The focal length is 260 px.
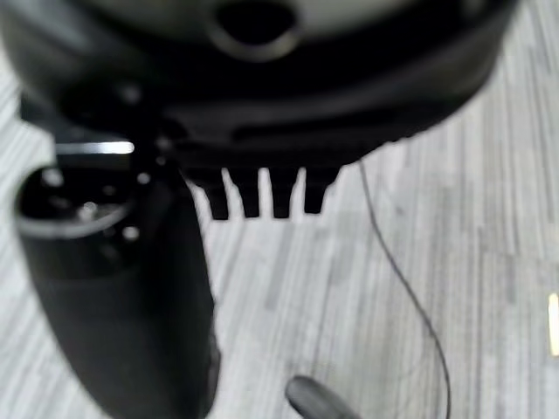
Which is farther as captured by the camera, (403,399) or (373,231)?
(373,231)

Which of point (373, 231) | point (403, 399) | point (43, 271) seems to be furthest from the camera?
point (373, 231)

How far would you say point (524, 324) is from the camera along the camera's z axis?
0.52 m

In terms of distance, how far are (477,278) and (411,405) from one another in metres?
0.29

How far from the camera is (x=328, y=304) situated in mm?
612

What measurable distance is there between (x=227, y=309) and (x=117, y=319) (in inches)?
25.10

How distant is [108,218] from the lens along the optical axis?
0.06 metres

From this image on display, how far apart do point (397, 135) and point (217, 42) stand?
0.04 m

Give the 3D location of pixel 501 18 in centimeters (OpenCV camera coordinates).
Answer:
(6.8, -6.1, 8.0)

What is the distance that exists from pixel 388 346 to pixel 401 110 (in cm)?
61.9

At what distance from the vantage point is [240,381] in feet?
1.95

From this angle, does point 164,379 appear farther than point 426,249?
No

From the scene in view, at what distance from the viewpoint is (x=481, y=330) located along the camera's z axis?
1.745 feet

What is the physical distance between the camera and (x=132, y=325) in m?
0.07

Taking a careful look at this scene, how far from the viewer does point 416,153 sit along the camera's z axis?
27.86 inches

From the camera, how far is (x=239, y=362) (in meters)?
0.61

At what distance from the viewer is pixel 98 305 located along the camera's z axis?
0.06 metres

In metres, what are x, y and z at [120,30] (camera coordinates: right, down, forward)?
(-0.024, -0.029, 0.040)

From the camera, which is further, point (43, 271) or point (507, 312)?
point (507, 312)

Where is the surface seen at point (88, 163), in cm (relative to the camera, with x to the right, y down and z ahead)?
(-4.3, -1.2, 6.0)

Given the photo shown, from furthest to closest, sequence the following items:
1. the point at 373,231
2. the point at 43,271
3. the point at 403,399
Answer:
1. the point at 373,231
2. the point at 403,399
3. the point at 43,271

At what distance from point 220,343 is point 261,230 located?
298 millimetres

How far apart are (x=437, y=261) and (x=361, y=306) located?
0.20m
